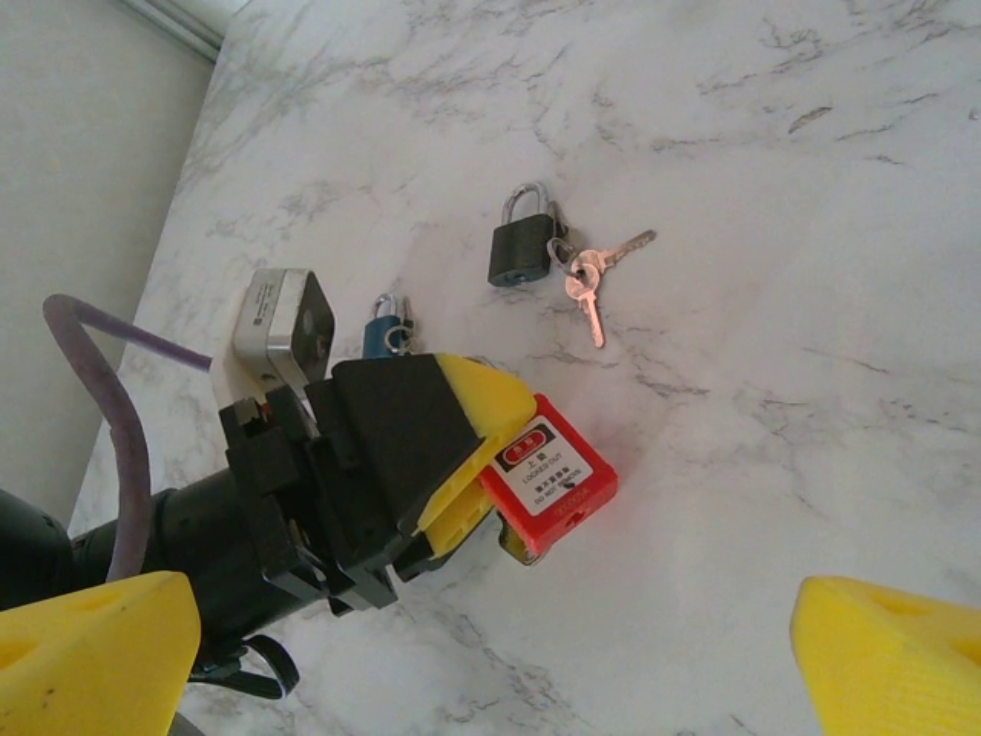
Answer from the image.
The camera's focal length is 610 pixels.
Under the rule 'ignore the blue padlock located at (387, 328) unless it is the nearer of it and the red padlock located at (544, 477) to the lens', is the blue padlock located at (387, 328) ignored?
Yes.

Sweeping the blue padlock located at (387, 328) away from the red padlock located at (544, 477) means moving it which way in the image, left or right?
Left.

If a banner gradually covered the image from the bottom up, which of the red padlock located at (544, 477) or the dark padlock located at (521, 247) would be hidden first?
The red padlock.

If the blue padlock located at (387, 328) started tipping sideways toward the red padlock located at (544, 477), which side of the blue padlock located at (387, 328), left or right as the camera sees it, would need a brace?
Right.

